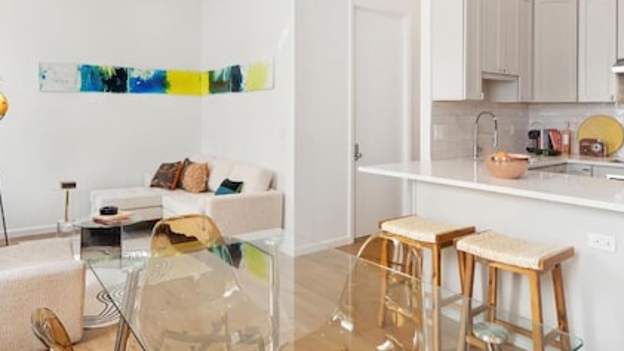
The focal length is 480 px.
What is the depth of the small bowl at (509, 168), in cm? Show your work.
Endpoints: (485, 164), (529, 165)
Real span ≈ 25.5 cm
Span in pixels = √((529 − 485)² + (165 − 164)²) = 44 px
Distance from the camera = focal length × real span / span in pixels = 480 × 25.5 / 44 = 278.2 cm
